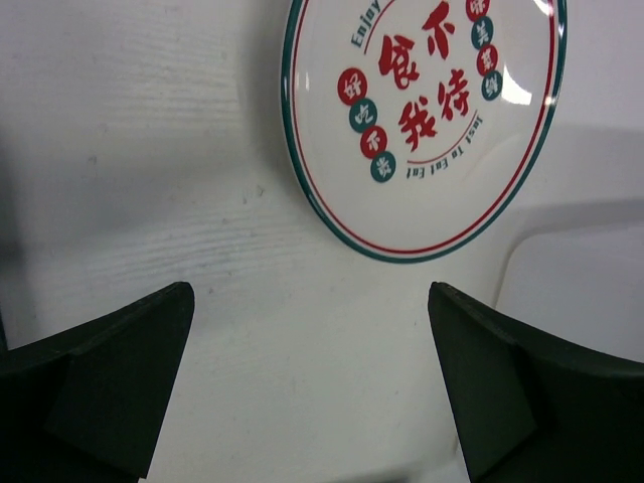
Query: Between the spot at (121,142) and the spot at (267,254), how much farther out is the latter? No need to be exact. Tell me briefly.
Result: Roughly 5 centimetres.
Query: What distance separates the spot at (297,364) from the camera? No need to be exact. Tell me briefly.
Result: Maybe 25 centimetres.
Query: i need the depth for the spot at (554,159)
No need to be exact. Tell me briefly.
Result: Maybe 32 centimetres.
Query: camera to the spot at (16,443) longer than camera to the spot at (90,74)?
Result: No.
